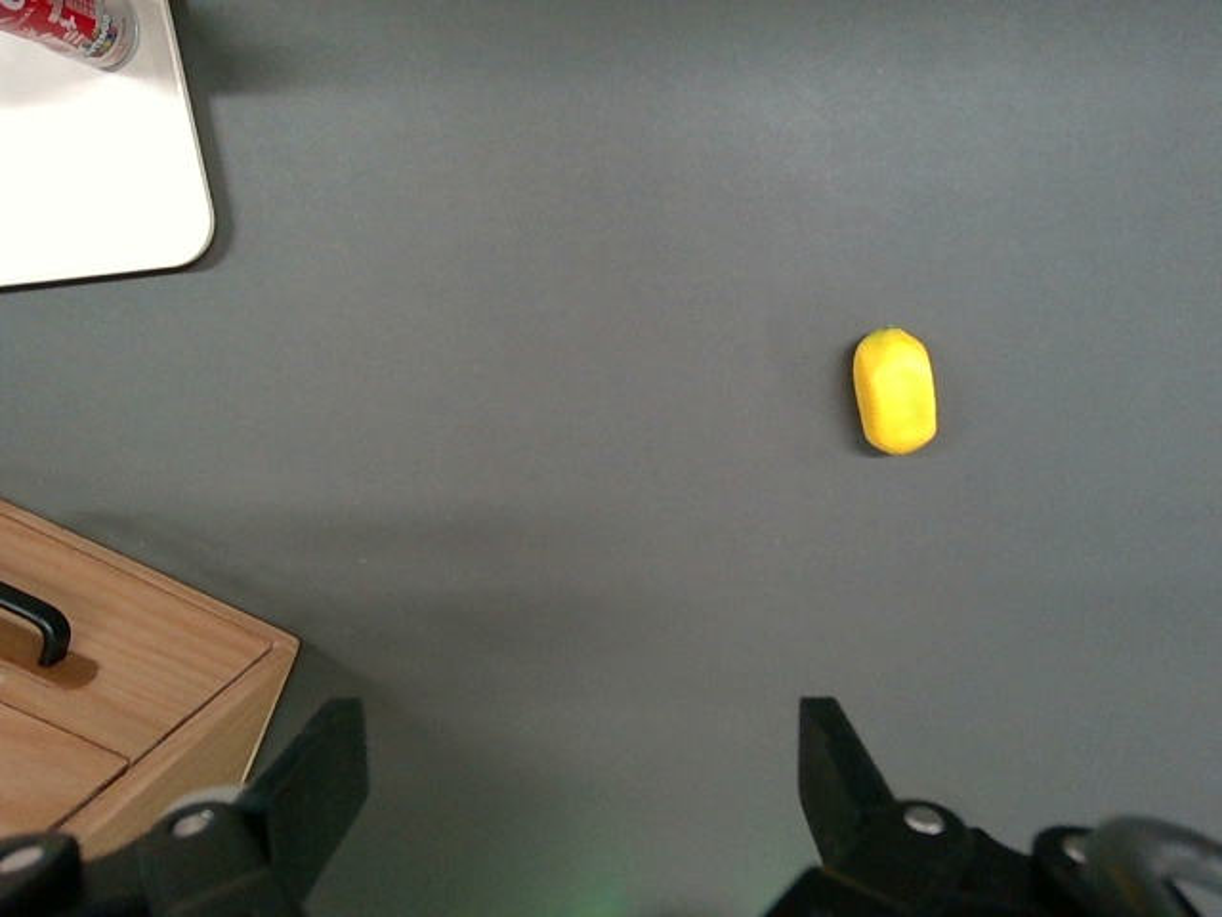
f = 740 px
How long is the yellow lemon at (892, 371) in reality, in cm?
8.2 centimetres
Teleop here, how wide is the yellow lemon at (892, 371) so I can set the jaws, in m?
0.047 metres
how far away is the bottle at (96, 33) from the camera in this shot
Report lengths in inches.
17.8 inches
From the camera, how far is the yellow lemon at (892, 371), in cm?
45.4 centimetres
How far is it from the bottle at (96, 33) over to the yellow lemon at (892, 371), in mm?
535 millimetres
